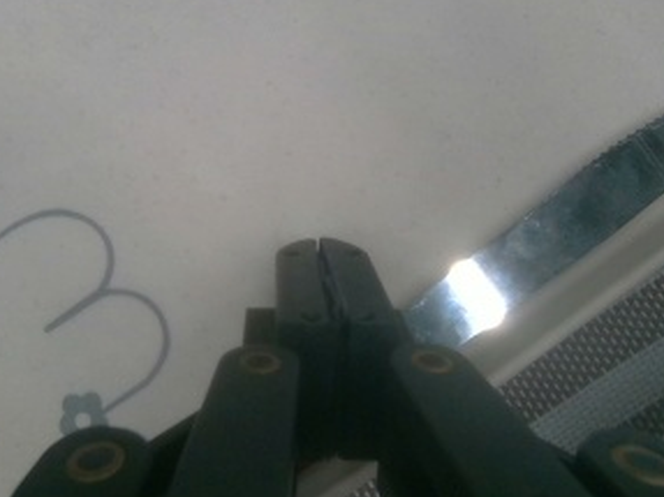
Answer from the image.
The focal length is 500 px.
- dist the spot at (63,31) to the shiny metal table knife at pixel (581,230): 13.3 centimeters
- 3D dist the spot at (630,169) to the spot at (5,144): 14.9 centimeters
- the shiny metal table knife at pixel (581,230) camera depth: 12.5 centimeters
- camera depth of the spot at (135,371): 11.2 centimeters
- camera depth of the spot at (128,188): 11.4 centimeters
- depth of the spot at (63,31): 11.5 centimeters
